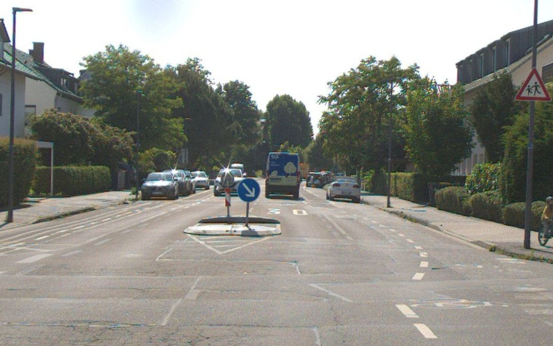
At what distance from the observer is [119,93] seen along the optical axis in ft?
222

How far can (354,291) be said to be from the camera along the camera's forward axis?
11.4 metres

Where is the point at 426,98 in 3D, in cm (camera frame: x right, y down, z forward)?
(818, -386, 4709)

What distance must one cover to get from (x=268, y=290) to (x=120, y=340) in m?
3.52

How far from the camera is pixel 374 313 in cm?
957

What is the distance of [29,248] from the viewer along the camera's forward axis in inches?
679

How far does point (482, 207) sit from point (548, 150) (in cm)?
523

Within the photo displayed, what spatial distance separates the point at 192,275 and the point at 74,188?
115ft

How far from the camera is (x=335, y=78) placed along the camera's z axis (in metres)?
69.7

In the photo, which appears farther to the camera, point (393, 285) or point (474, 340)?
point (393, 285)

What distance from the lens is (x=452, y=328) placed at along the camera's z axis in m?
8.57

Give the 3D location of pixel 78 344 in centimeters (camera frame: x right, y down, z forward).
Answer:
(-176, 146, 785)

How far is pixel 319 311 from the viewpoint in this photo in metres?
9.59

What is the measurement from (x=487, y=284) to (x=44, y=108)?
182ft

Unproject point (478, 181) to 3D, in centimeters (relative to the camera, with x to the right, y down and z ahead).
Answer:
(821, 33, 3493)

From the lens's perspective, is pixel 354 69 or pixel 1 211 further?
pixel 354 69

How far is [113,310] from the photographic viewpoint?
375 inches

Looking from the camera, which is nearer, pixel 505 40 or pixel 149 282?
pixel 149 282

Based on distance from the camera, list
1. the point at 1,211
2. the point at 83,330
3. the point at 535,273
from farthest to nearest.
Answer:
the point at 1,211, the point at 535,273, the point at 83,330

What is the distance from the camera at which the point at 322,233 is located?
2220cm

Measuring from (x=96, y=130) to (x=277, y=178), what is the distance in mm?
14946

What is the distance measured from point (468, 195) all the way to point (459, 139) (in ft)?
44.5

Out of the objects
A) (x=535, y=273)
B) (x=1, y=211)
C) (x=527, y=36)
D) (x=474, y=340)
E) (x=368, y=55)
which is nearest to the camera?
(x=474, y=340)
